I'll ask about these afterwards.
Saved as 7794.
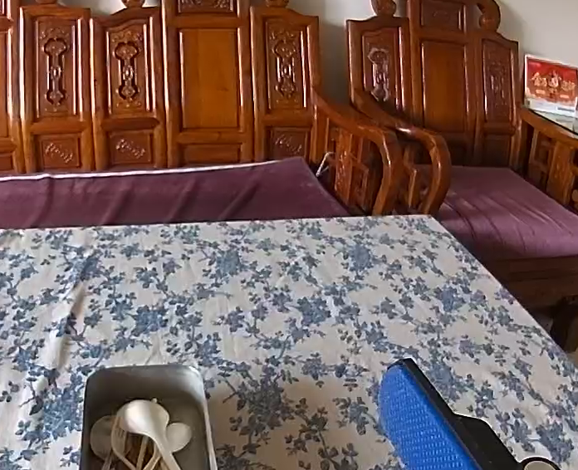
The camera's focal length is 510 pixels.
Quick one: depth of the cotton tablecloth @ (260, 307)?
That's 0.73 m.
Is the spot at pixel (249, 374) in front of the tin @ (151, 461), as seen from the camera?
No
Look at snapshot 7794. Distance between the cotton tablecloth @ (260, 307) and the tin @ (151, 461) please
It's about 0.32 m.
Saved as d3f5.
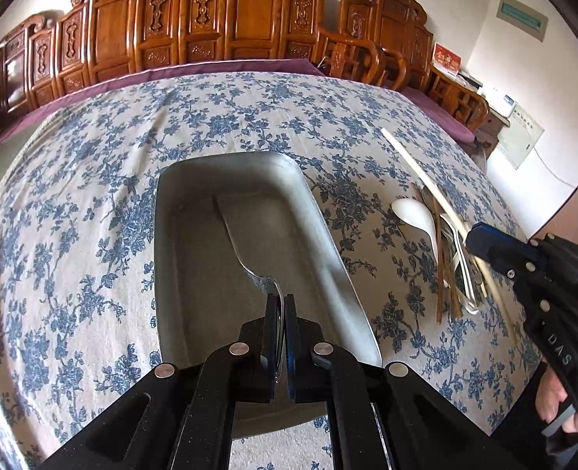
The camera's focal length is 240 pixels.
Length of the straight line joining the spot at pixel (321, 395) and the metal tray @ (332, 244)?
My estimate is 0.11 m.
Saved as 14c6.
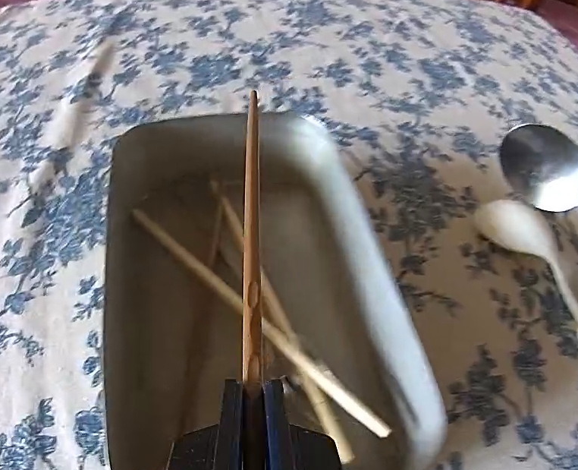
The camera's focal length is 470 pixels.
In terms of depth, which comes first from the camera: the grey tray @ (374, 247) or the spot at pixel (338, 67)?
Looks like the grey tray @ (374, 247).
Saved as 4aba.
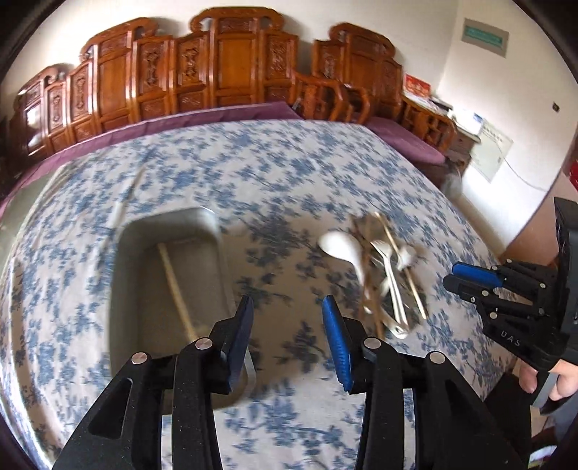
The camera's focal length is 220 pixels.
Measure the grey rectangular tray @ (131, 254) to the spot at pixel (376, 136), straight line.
0.75 m
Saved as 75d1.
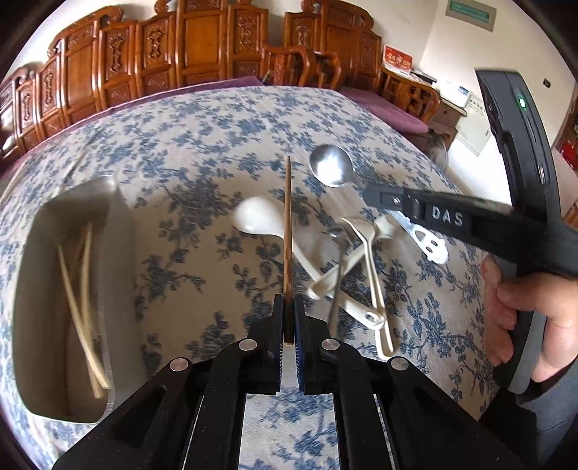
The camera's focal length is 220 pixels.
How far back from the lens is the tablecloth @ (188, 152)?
That's 0.27 m.
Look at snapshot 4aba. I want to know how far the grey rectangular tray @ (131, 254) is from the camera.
About 0.22 m.
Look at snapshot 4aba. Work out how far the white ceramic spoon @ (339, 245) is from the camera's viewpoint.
It's about 0.27 m away.
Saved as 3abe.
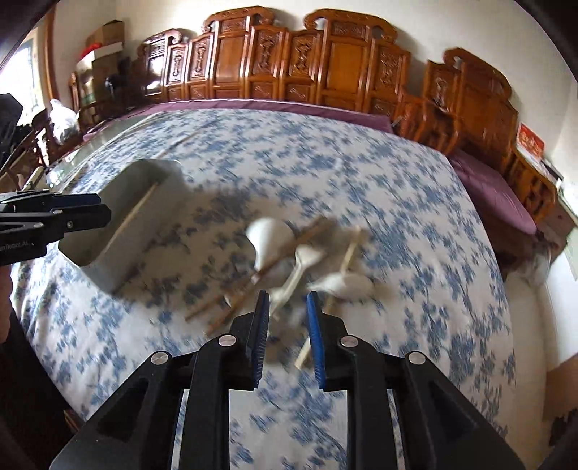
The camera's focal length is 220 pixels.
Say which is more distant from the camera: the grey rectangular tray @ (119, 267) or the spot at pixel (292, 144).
I'd go with the spot at pixel (292, 144).
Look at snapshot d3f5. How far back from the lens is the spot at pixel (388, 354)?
That's 0.18 m.
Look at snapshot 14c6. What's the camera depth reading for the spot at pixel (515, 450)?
The depth is 0.20 m.
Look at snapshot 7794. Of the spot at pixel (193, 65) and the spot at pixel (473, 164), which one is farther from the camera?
The spot at pixel (473, 164) sits farther back.
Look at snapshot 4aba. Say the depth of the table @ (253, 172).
That's 0.39 m.
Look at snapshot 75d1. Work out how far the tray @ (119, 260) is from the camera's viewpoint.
It's 0.14 m away.
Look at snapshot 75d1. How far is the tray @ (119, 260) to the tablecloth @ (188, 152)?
0.20 m
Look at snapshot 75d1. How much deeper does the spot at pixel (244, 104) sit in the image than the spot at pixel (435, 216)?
Something like 0.31 m.
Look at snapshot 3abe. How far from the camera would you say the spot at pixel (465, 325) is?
0.20 m.
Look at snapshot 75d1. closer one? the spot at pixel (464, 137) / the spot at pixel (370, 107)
That's the spot at pixel (370, 107).
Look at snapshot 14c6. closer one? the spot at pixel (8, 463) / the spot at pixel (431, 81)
The spot at pixel (8, 463), by the look of it.
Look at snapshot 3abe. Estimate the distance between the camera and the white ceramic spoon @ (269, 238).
It's about 0.24 m away.
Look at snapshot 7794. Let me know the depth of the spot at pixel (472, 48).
I'd say 1.67 m.
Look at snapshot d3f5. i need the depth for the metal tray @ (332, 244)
0.16 m from the camera.
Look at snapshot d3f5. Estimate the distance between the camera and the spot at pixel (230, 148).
It's about 0.29 m away.
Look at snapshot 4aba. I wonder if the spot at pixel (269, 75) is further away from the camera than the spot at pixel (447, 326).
Yes
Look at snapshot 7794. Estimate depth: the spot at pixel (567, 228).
Approximately 1.30 m.
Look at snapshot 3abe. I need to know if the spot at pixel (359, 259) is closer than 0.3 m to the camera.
Yes
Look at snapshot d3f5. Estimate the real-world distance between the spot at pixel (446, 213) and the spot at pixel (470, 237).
The distance is about 0.19 m.
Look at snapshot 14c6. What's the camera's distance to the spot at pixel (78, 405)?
Estimated at 0.20 m.
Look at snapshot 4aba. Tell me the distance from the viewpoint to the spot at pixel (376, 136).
About 0.64 m from the camera.
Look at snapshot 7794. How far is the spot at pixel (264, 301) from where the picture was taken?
About 0.74 m.
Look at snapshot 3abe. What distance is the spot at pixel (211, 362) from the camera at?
Somewhere near 0.06 m.
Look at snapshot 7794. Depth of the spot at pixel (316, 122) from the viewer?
I'd say 1.56 m.
